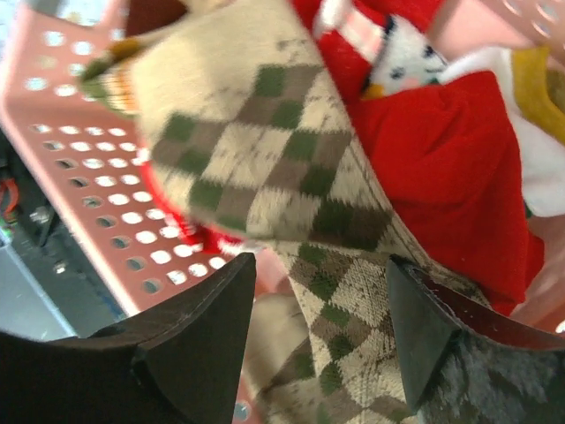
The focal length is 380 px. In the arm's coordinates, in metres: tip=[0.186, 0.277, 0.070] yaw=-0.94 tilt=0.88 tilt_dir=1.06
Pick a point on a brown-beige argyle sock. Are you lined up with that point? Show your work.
Brown-beige argyle sock: pixel (280, 168)
Going straight down, the gripper lands at: (320, 263)
Error right in the picture ≈ -0.006 m
Error up in the picture ≈ 0.036 m
Picture right, in the arm's axes = (cos(yaw), sin(yaw)) = (cos(-0.94), sin(-0.94)) = (0.590, -0.808)
Picture up, in the arm's axes = (-sin(yaw), cos(yaw)) = (0.808, 0.590)
Move = error right × picture right + error up × picture up = -0.006 × (0.590, -0.808) + 0.036 × (0.808, 0.590) = (0.026, 0.026) m
New position = tip + move = (0.186, 0.277) + (0.026, 0.026) = (0.212, 0.303) m
Length of the move = √(0.026² + 0.026²) = 0.037 m
Lined up (within 0.02 m)? 0.037 ≥ 0.02, so no
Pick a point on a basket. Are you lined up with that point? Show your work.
Basket: pixel (77, 177)
Going straight down, the gripper lands at: (320, 263)
Error right in the picture ≈ -0.153 m
Error up in the picture ≈ 0.035 m
Picture right, in the arm's axes = (cos(yaw), sin(yaw)) = (cos(-0.94), sin(-0.94)) = (0.590, -0.808)
Picture up, in the arm's axes = (-sin(yaw), cos(yaw)) = (0.808, 0.590)
Move = error right × picture right + error up × picture up = -0.153 × (0.590, -0.808) + 0.035 × (0.808, 0.590) = (-0.062, 0.144) m
New position = tip + move = (0.186, 0.277) + (-0.062, 0.144) = (0.124, 0.421) m
Length of the move = √((-0.062)² + 0.144²) = 0.157 m
Lined up (within 0.02 m)? 0.157 ≥ 0.02, so no
